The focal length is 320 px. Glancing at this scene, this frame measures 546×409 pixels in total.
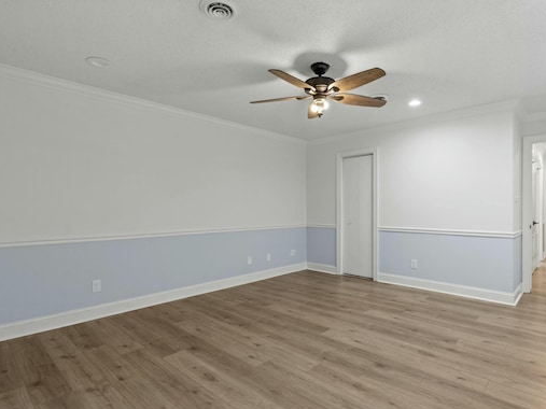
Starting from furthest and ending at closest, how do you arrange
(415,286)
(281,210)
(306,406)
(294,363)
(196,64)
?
(281,210)
(415,286)
(196,64)
(294,363)
(306,406)

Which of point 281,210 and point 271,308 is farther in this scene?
point 281,210

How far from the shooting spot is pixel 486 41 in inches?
94.5

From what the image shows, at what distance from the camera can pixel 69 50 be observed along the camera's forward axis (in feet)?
9.01

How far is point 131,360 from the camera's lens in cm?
255

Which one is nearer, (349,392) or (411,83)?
(349,392)

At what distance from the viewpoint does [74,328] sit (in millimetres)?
3237

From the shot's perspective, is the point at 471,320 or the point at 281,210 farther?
the point at 281,210

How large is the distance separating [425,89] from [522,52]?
3.14 feet

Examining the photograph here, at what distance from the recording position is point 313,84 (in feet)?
9.38

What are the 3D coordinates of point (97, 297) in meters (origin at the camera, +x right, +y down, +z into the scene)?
(-1.89, 1.01, 3.55)

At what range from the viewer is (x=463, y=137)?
4116 millimetres

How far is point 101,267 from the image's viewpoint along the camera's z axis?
3.60m

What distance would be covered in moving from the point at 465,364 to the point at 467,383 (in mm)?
296

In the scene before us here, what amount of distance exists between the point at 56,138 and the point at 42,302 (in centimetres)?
163

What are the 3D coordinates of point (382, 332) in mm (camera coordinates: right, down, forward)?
(1054, 1222, 2968)

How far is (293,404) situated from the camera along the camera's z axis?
6.27 feet

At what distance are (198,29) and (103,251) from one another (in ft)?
8.36

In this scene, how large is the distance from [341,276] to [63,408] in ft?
14.0

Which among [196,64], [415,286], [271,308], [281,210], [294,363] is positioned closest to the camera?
[294,363]

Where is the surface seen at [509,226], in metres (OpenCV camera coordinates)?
(2.88, 0.27, 3.72)

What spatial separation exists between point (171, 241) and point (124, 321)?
1.11m

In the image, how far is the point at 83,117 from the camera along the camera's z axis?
3.54 meters
